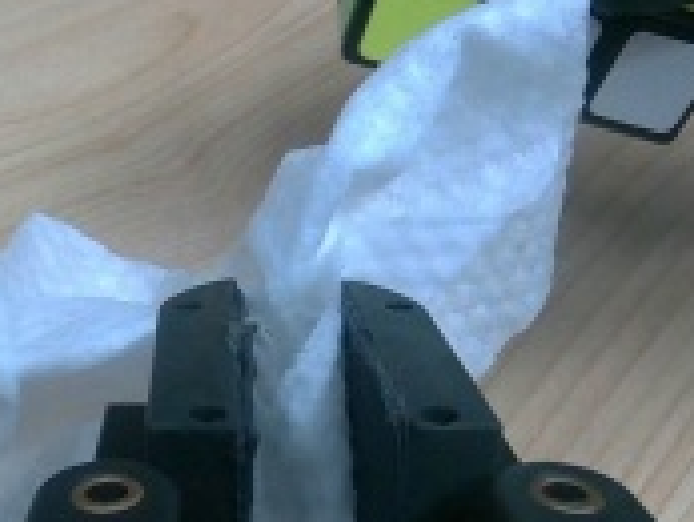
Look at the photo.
the white wipe located at (439,150) camera range:
0.105 metres
the spot at pixel (10,50) camera range:
0.220 metres
the spot at pixel (238,395) camera range:
0.079 metres
the spot at pixel (142,475) camera range:
0.070 metres
the spot at pixel (298,319) camera range:
0.097 metres
